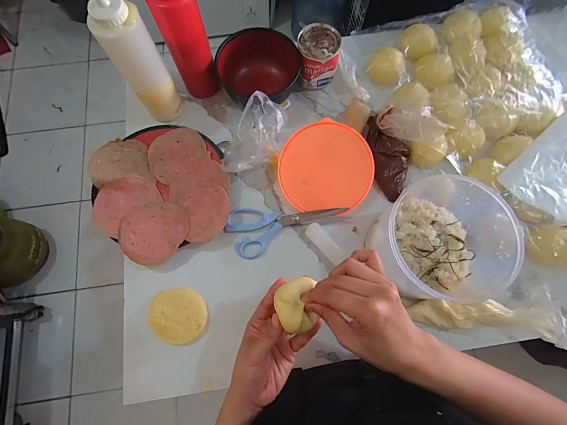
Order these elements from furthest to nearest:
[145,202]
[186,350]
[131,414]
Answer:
[131,414]
[145,202]
[186,350]

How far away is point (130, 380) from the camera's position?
424 mm

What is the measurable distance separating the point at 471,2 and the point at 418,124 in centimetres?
36.8

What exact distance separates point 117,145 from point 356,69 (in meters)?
0.45

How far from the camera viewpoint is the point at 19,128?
1.49 meters

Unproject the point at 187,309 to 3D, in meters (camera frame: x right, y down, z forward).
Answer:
(-0.145, 0.145, 0.438)

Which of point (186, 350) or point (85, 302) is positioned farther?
point (85, 302)

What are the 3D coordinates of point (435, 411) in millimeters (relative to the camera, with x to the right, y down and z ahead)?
(125, 163, 239)

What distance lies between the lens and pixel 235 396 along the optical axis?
0.30m

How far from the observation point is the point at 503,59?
0.52 metres

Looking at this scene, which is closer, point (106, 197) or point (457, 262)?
point (457, 262)

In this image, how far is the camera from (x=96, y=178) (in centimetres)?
46.2

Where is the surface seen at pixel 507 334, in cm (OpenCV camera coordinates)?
(33.5, 18.3, 43.7)

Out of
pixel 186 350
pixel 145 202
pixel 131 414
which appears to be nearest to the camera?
pixel 186 350

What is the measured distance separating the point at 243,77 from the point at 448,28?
1.302 feet

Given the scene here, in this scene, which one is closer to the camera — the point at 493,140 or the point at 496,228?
the point at 496,228

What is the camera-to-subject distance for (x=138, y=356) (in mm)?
435

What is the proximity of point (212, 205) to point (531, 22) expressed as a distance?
0.70 m

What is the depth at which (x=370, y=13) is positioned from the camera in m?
1.32

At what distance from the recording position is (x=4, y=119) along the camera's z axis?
1493mm

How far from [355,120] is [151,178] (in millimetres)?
363

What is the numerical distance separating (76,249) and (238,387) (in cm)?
134.8

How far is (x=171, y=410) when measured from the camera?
1.15 m
